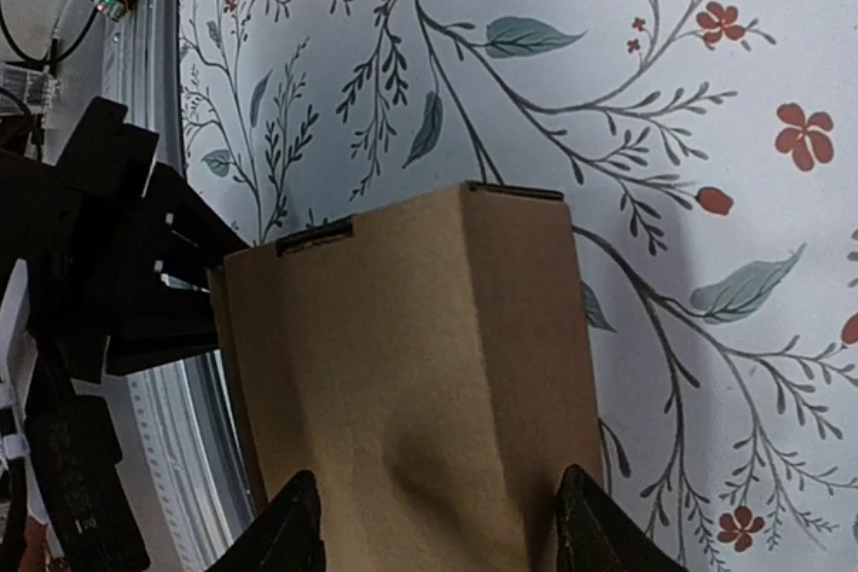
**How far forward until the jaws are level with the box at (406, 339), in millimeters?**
16 millimeters

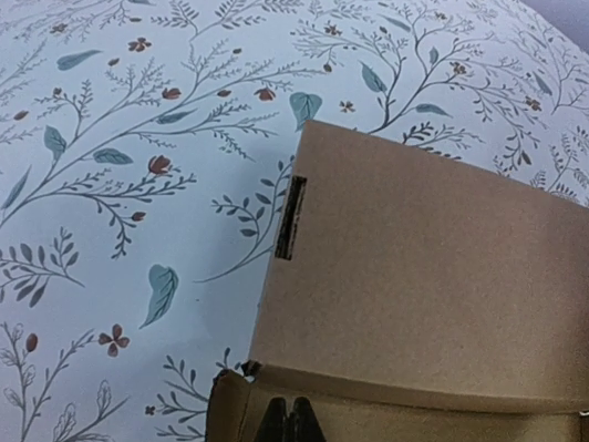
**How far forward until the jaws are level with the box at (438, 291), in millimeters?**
28 millimeters

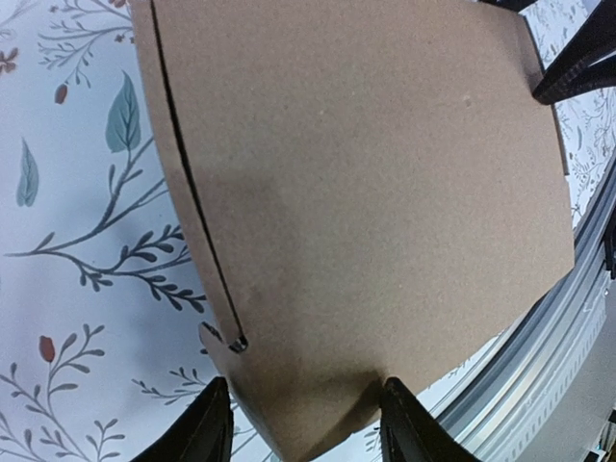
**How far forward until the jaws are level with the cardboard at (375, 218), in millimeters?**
18 millimeters

